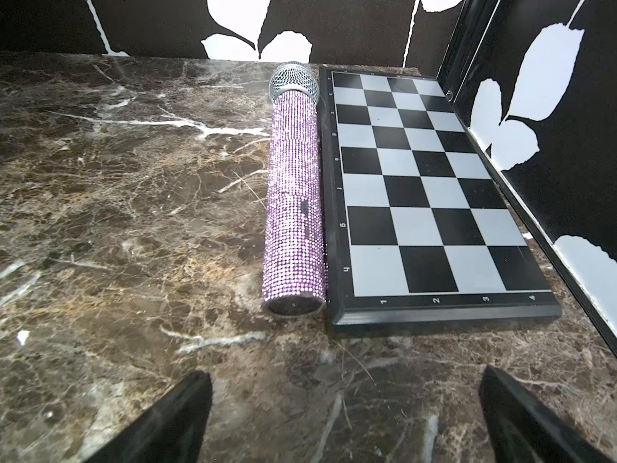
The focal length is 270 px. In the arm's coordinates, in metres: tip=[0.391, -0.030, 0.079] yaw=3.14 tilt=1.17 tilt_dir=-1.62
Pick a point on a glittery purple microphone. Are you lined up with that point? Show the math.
Glittery purple microphone: pixel (293, 258)
Going straight down, the gripper lands at: (327, 413)
Gap right in the image: about -0.025 m
Gap up in the image: about 0.065 m
Image right, in the arm's axes = (cos(yaw), sin(yaw)) = (cos(3.14), sin(3.14)) = (-1.000, 0.002)
Image up, in the arm's axes = (-sin(yaw), cos(yaw)) = (-0.002, -1.000)
Move = gap right * image right + gap up * image up = -0.025 * (-1.000, 0.002) + 0.065 * (-0.002, -1.000) = (0.025, -0.065) m
Goal = tip + move = (0.391, -0.030) + (0.025, -0.065) = (0.416, -0.095) m
Length of the move = sqrt(0.025^2 + (-0.065)^2) = 0.070 m
Lined up (within 0.02 m)? 0.070 >= 0.02, so no
